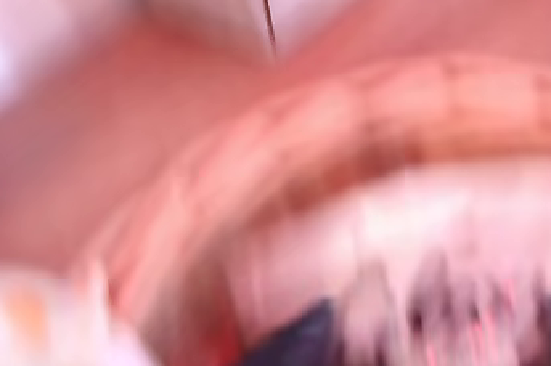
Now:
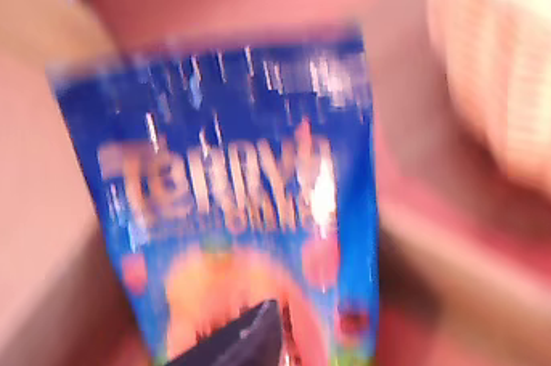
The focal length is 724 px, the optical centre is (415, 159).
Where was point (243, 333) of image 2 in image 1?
on the gripper
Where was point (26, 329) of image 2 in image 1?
out of view
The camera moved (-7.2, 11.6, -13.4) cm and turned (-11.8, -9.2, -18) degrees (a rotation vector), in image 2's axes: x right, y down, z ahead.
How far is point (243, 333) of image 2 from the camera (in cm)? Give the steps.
In image 1: it moves with the camera, so can't triangulate
Estimated depth ≈ 11.5 cm
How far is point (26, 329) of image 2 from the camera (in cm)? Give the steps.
In image 1: out of view, so can't triangulate
Estimated depth ≈ 26.5 cm
